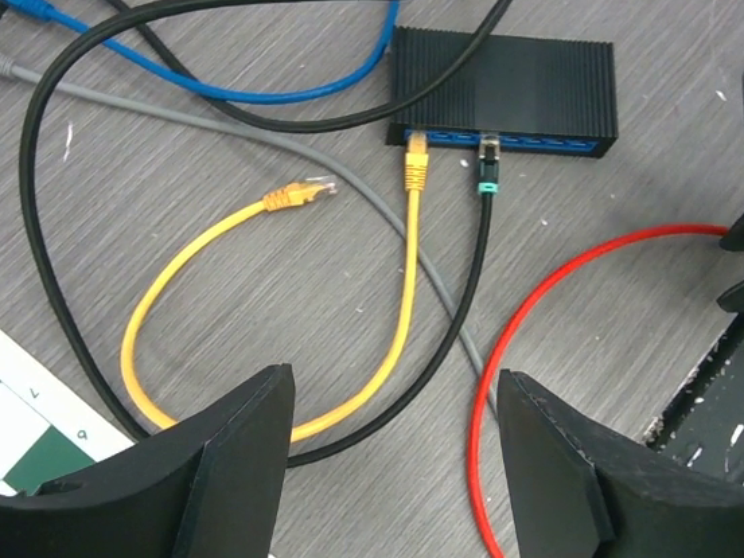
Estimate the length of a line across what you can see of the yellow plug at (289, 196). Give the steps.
Physical size ≈ 4.4 cm
Endpoints: (264, 205), (335, 181)
Size in pixels = √((335 - 264)² + (205 - 181)²) = 75 px
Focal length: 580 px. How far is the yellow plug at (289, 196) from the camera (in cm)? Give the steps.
Distance from the camera = focal length · physical size / size in pixels = 580 · 4.4 / 75 = 34.0 cm
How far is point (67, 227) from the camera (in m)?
0.337
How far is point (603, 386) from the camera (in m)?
0.346
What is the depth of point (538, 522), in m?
0.104
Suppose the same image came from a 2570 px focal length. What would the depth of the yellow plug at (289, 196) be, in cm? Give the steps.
Distance from the camera = focal length · physical size / size in pixels = 2570 · 4.4 / 75 = 150.8 cm
